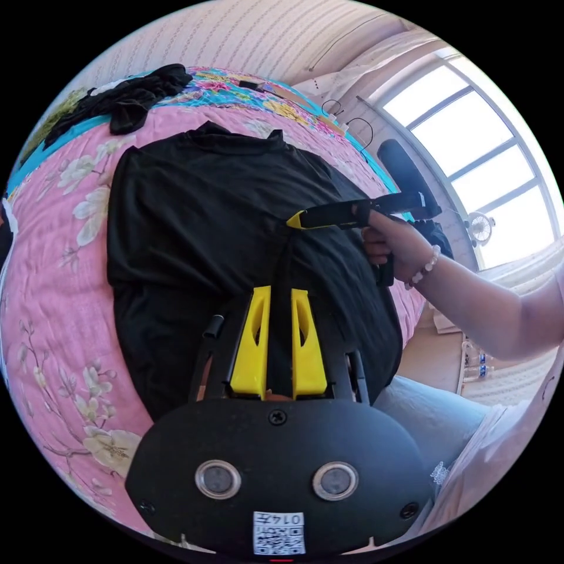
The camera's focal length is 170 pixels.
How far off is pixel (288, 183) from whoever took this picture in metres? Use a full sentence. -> The camera sees pixel (288, 183) at a depth of 0.287 meters.
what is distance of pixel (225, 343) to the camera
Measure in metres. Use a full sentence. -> The scene depth at pixel (225, 343) is 0.077 meters.
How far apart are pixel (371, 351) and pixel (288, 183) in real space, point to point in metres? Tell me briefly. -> Straight-line distance, pixel (371, 351) to pixel (288, 183): 0.363 meters.
